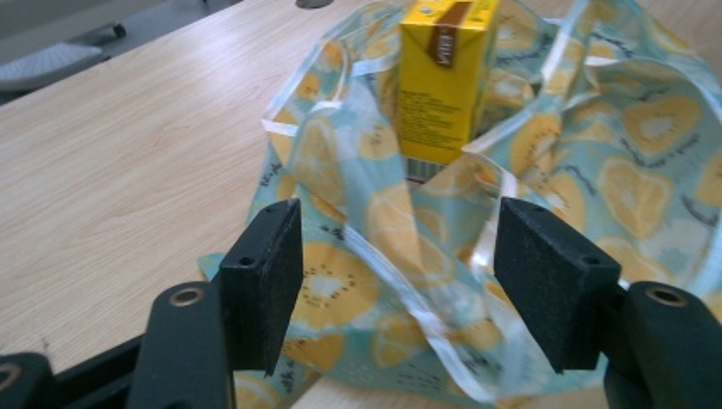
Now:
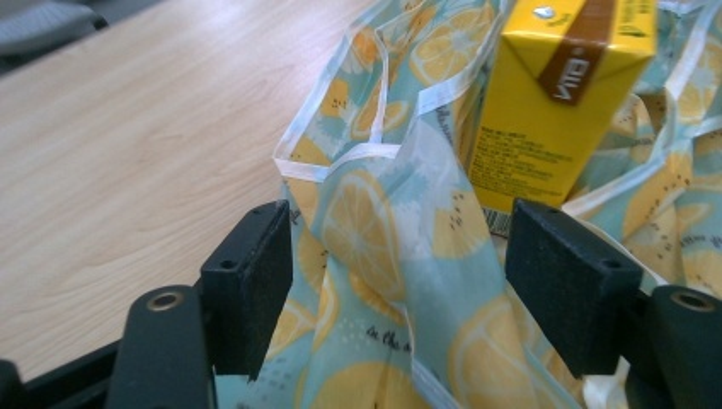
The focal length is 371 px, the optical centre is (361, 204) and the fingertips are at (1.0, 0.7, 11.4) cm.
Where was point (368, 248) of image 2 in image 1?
[320, 166]
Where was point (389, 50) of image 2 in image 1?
[351, 54]
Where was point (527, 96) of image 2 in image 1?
[422, 64]
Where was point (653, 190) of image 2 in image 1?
[526, 136]
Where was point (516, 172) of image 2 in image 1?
[430, 124]
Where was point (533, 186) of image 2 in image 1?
[443, 134]
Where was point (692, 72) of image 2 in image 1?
[558, 61]
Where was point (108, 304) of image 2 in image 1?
[130, 241]
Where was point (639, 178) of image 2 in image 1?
[514, 126]
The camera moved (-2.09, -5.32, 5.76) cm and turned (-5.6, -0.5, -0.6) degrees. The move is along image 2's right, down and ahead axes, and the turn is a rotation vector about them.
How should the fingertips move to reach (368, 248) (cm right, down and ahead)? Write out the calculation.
Same point in image 1: (320, 166)
Lens distortion: small
Without the rotation = (320, 166) rotated by (5.6, 0.5, 0.6) degrees = (323, 129)
Shift in y = 129 - 248 = -119 px
Pixels from centre = 129 - 204 = -75 px
Depth = (focal length * move down - pixels from centre * move ahead) / shift = (371 * (-5.32) - (-75) * 5.76) / (-119) = (-1973.72 - (-432)) / (-119) = -1541.72 / (-119) = 13.0 cm
Right of the camera = (x - centre x) * depth / focal length = (368 - 361) * 13.0 / 371 = 0.2 cm
Down from the camera = (y - centre y) * depth / focal length = (248 - 204) * 13.0 / 371 = 1.5 cm
From the fingertips = (right, down, depth) - fingertips = (0.2, 1.5, 13.0) - (1.0, 0.7, 11.4) = (-0.8, 0.8, 1.6) cm
If I closed now, would that point be between the fingertips? maybe
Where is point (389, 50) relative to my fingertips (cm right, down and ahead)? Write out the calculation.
Same point in image 1: (351, 54)
Lens distortion: small
Without the rotation = (351, 54) rotated by (5.6, 0.5, 0.6) degrees = (356, 10)
Shift in y = 10 - 50 = -40 px
Pixels from centre = 10 - 204 = -194 px
Depth = (focal length * move down - pixels from centre * move ahead) / shift = (371 * (-5.32) - (-194) * 5.76) / (-40) = (-1973.72 - (-1117.44)) / (-40) = -856.28 / (-40) = 21.4 cm
Right of the camera = (x - centre x) * depth / focal length = (389 - 361) * 21.4 / 371 = 1.6 cm
Down from the camera = (y - centre y) * depth / focal length = (50 - 204) * 21.4 / 371 = -8.9 cm
From the fingertips = (right, down, depth) - fingertips = (1.6, -8.9, 21.4) - (1.0, 0.7, 11.4) = (0.6, -9.6, 10.0) cm
If I closed now, would that point be between the fingertips? no
